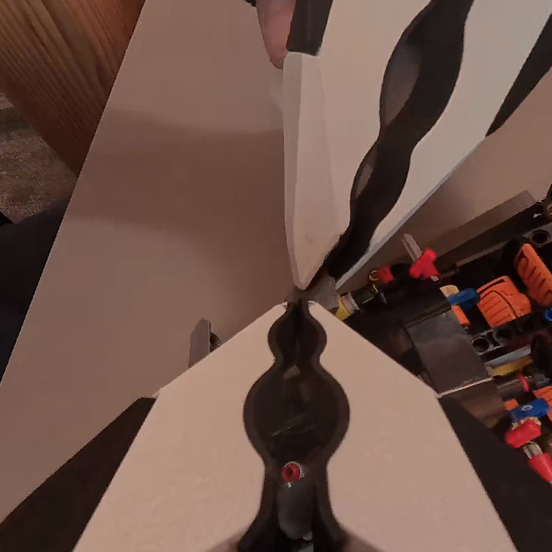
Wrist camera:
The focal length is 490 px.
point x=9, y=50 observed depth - 24 in.
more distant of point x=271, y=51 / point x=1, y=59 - Point x=1, y=59.
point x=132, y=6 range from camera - 25 in.
